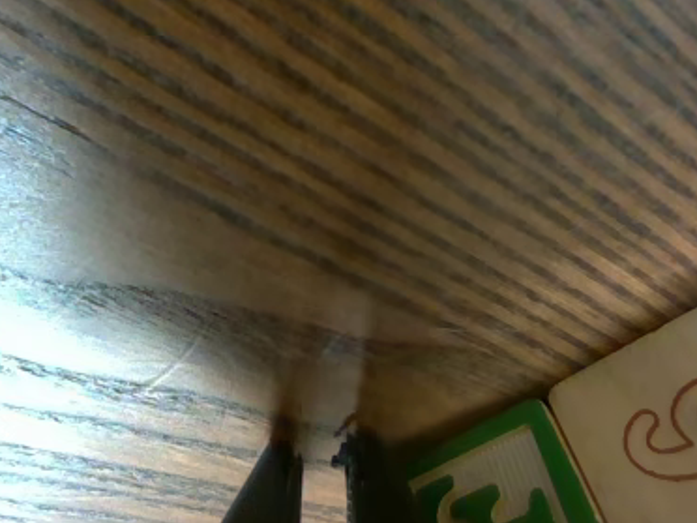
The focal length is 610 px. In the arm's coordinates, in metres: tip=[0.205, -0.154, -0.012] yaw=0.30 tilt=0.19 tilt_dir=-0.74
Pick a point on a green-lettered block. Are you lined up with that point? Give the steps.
Green-lettered block: pixel (504, 507)
Spot straight below the gripper: (312, 461)
Offset right in the picture ~ 0.025 m
Offset up in the picture ~ 0.007 m, ignoring height (the point only appears below the landing spot because of the viewpoint)
Picture right, in the arm's axes = (cos(yaw), sin(yaw)) = (cos(0.30), sin(0.30)) = (0.955, 0.296)
Picture up, in the arm's axes = (-sin(yaw), cos(yaw)) = (-0.296, 0.955)
Move = offset right * picture right + offset up * picture up = 0.025 * (0.955, 0.296) + 0.007 * (-0.296, 0.955) = (0.022, 0.014) m
Goal = tip + move = (0.205, -0.154) + (0.022, 0.014) = (0.227, -0.140) m
Distance to move = sqrt(0.022**2 + 0.014**2) = 0.026 m
Lined up (within 0.02 m)? 0.026 >= 0.02, so no
